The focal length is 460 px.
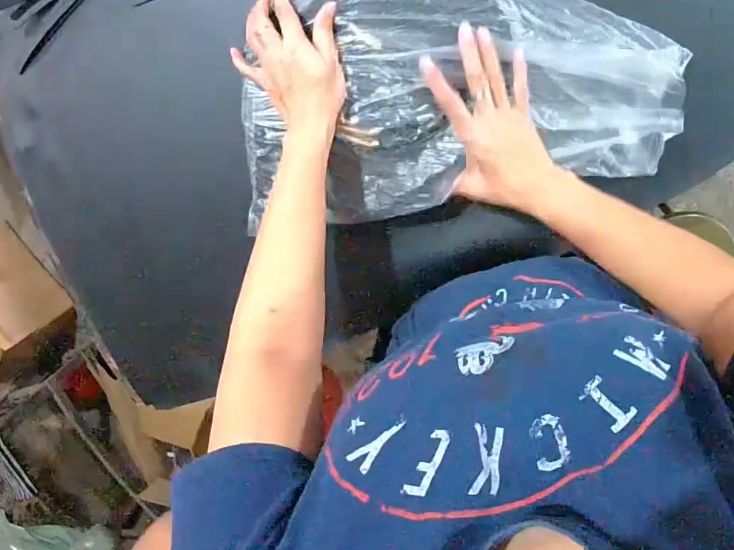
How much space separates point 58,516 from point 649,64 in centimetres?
167.1

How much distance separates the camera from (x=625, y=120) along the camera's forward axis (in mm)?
389

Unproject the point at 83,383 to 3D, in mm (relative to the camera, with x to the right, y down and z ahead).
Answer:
(-978, 414, 1330)

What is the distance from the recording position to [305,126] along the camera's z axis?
37.8 centimetres

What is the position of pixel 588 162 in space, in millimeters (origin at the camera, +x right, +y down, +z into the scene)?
(225, -108, 411)

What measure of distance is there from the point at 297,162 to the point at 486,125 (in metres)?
0.17

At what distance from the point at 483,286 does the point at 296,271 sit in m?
0.16

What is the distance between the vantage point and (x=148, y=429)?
53.85 inches

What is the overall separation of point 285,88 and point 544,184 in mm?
249

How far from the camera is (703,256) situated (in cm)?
30.7

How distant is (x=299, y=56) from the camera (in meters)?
0.37

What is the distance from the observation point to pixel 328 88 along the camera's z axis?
0.38 metres

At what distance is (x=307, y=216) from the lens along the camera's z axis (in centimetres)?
38.3

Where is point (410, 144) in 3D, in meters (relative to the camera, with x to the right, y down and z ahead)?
(0.041, -0.123, 0.416)

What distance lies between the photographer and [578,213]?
35.4 centimetres

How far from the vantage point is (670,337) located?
226 mm
